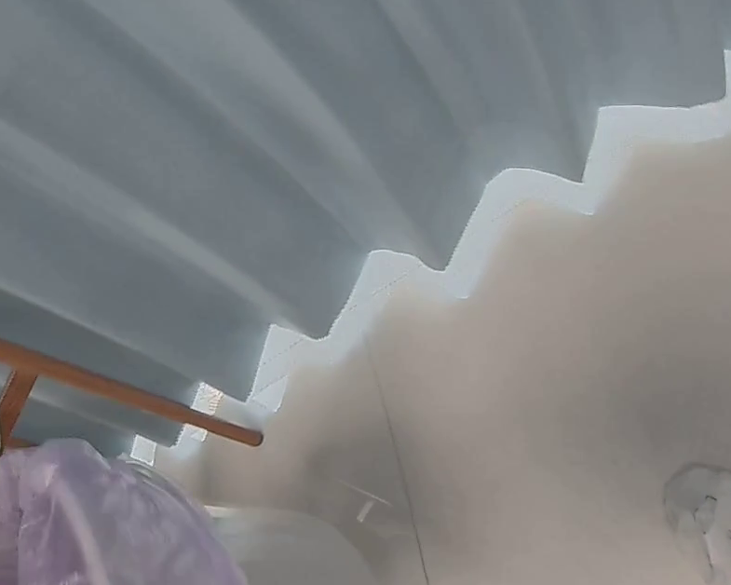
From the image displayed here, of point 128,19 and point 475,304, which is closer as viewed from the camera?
point 128,19

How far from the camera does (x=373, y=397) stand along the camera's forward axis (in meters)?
0.63

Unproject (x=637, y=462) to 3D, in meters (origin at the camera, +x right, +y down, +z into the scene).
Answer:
(0.268, 0.146, 0.427)

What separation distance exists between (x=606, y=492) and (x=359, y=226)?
1.429 feet

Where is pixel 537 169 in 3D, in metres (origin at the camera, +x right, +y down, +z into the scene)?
(0.222, -0.162, 0.636)

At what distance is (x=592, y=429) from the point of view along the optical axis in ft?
1.53

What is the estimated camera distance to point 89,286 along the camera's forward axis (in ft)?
1.77

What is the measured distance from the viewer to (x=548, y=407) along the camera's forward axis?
503mm

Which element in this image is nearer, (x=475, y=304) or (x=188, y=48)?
(x=188, y=48)

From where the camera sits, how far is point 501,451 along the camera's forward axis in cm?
50.7

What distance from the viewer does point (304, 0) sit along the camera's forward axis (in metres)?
0.42

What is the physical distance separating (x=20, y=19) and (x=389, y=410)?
0.59 m

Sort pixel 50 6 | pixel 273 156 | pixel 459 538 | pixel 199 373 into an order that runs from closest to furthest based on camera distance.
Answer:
pixel 50 6 < pixel 459 538 < pixel 273 156 < pixel 199 373

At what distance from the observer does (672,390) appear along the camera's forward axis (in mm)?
441

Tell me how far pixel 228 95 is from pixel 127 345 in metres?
0.33

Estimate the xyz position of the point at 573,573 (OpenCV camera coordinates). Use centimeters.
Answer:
(21.2, 25.2, 40.4)

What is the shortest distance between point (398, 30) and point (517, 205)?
267 millimetres

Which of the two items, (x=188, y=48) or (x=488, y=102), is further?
(x=488, y=102)

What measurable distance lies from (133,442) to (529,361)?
0.74 m

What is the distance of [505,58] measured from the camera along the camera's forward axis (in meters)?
0.50

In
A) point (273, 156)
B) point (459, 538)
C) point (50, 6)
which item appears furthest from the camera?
point (273, 156)

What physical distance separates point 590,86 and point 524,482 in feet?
1.50

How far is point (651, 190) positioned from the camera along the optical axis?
55.0 cm
